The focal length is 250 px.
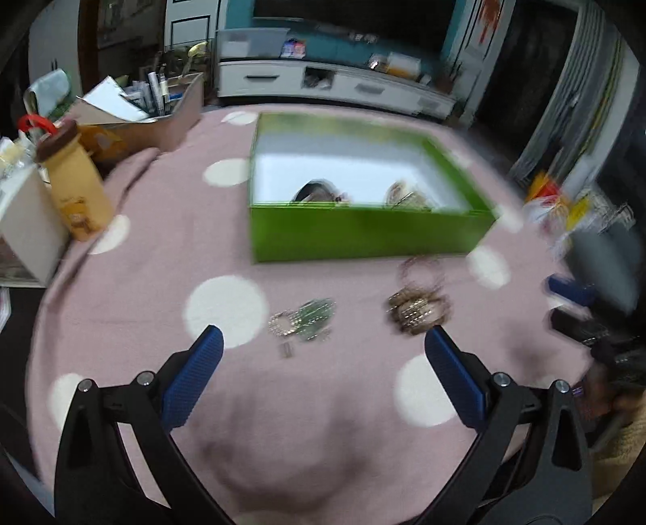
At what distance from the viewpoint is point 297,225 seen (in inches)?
7.88

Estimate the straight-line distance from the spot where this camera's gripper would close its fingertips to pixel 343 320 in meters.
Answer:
0.087

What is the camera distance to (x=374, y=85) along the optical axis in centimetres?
159.1

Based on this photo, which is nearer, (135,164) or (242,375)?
(242,375)

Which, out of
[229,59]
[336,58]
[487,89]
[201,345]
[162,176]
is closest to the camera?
[201,345]

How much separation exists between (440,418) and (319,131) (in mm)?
382

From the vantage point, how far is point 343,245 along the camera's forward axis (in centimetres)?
23.2

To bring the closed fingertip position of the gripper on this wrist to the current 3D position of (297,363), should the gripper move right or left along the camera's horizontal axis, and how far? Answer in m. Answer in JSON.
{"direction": "left", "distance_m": 0.020}

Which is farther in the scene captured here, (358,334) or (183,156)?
(183,156)

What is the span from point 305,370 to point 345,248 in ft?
0.387

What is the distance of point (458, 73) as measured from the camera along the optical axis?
1.696 m

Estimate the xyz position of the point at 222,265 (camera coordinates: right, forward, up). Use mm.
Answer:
(-96, 225, -9)

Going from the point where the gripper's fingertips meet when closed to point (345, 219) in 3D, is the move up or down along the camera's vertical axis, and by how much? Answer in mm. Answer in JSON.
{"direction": "up", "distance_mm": 65}

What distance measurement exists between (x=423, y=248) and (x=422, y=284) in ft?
0.132

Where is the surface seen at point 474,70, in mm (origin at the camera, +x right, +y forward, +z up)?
(1619, 1707, 1978)

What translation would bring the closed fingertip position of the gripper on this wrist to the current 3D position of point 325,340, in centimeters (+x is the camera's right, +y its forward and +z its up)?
(0.2, 6.8, -3.6)

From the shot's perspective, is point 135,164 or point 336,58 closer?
point 135,164

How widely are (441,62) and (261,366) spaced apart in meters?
2.736

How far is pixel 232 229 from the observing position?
254mm

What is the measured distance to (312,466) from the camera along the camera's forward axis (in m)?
0.132

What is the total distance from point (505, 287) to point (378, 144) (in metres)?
0.291

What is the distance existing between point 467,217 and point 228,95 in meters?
1.837

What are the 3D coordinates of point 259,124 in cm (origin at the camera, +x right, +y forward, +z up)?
(-8.3, 28.6, 17.2)

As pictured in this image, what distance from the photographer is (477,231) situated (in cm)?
25.4

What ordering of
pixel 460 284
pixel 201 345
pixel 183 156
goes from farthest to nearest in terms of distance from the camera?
1. pixel 183 156
2. pixel 460 284
3. pixel 201 345

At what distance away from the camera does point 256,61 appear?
1.263 meters

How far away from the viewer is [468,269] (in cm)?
28.0
